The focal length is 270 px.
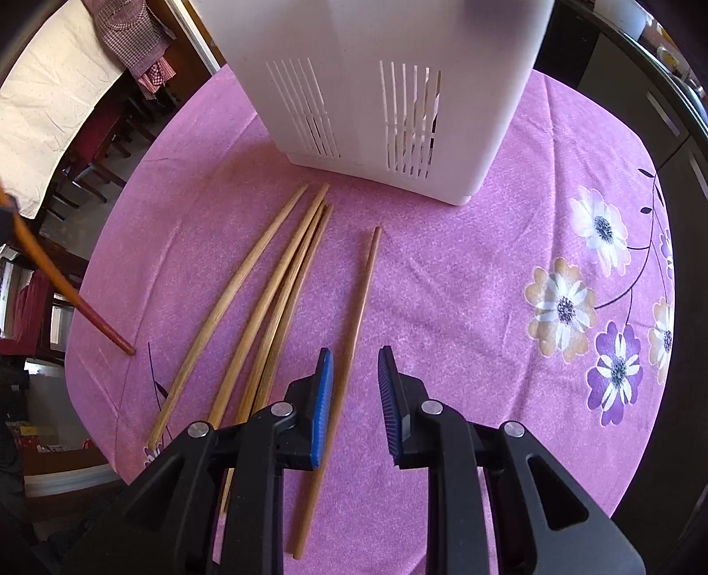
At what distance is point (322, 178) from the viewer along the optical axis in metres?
0.175

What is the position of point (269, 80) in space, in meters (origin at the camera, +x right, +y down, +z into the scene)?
(-0.039, -0.102, 0.098)

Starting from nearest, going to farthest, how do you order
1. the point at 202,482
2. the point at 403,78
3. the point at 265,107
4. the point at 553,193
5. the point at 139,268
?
1. the point at 202,482
2. the point at 403,78
3. the point at 265,107
4. the point at 553,193
5. the point at 139,268

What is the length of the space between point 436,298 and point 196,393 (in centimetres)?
16.5

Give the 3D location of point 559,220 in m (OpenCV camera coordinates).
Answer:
(0.144, -0.050, 0.145)

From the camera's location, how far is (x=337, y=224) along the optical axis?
16.5 centimetres

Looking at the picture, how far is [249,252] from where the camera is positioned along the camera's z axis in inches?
6.72

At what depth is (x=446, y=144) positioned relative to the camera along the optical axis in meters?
0.107

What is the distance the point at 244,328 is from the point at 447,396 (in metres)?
0.125

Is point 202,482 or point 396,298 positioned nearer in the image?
point 202,482

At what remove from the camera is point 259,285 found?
164mm

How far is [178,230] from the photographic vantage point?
0.613 feet

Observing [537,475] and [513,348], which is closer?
[537,475]

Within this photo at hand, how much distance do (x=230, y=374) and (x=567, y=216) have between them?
249mm

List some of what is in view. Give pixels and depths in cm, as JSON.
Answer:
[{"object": "holder", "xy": [385, 89], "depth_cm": 8.7}]

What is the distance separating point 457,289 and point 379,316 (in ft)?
0.153

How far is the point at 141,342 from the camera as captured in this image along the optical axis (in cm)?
17.0

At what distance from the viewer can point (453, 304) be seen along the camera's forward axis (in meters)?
0.144
